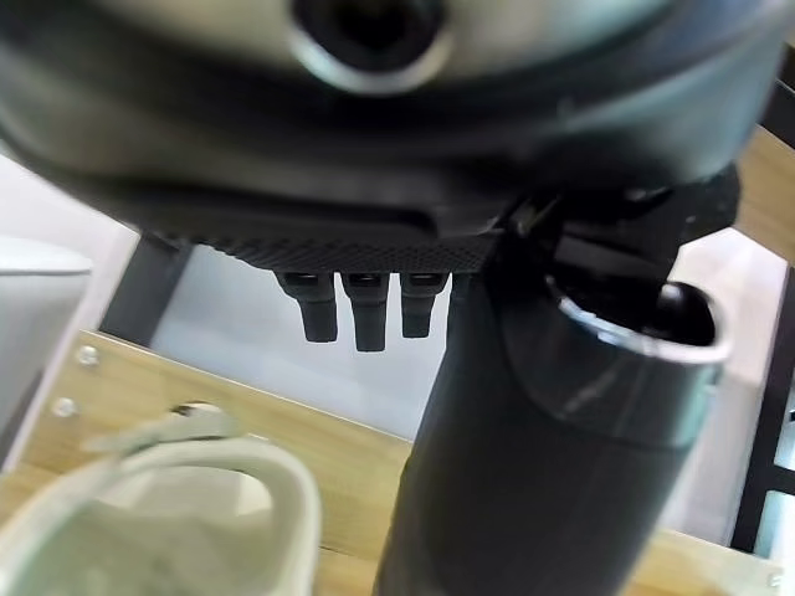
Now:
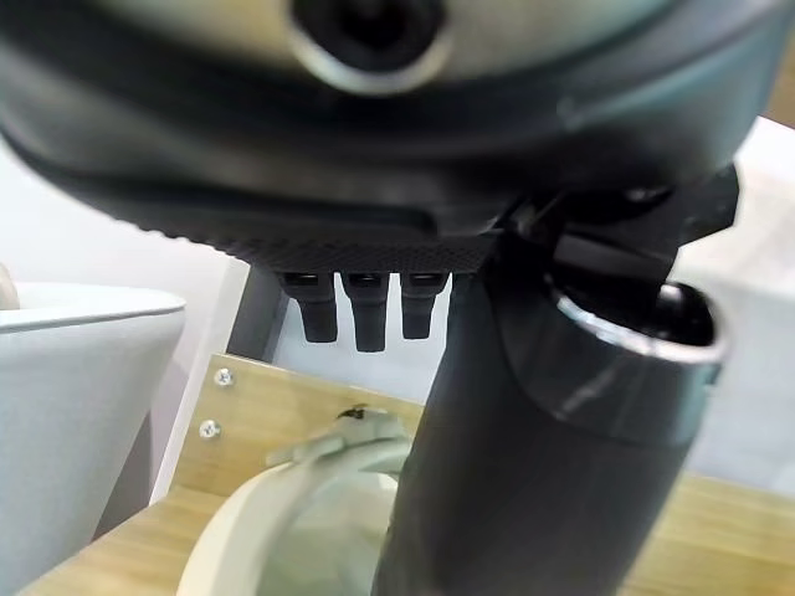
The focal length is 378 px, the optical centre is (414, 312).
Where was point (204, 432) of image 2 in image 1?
[59, 411]
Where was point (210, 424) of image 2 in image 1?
[67, 402]
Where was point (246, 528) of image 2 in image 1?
[65, 510]
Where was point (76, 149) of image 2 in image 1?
on the gripper
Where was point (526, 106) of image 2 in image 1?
on the gripper
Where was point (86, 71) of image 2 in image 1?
on the gripper
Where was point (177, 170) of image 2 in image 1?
on the gripper
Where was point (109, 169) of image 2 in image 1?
on the gripper
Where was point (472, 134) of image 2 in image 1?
on the gripper
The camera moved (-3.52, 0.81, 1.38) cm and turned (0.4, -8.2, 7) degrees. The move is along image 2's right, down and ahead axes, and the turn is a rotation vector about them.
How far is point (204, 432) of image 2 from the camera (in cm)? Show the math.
Match in image 1: (59, 411)
Lens distortion: small
Without the rotation = (59, 411) rotated by (-0.4, 8.2, -7) degrees = (161, 438)
Parallax in x = 161 − 204 = -43 px
Pixels from centre = 161 − 414 = -253 px
Depth = (focal length × move right − pixels from centre × move ahead) / parallax = (378 × (-3.52) − (-253) × 1.38) / (-43) = (-1330.56 − (-349.14)) / (-43) = -981.42 / (-43) = 22.8 cm
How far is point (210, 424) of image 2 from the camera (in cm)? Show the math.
Match in image 1: (67, 402)
Lens distortion: small
Without the rotation = (67, 402) rotated by (-0.4, 8.2, -7) degrees = (167, 429)
Parallax in x = 167 − 210 = -43 px
Pixels from centre = 167 − 414 = -247 px
Depth = (focal length × move right − pixels from centre × move ahead) / parallax = (378 × (-3.52) − (-247) × 1.38) / (-43) = (-1330.56 − (-340.86)) / (-43) = -989.7 / (-43) = 23.0 cm
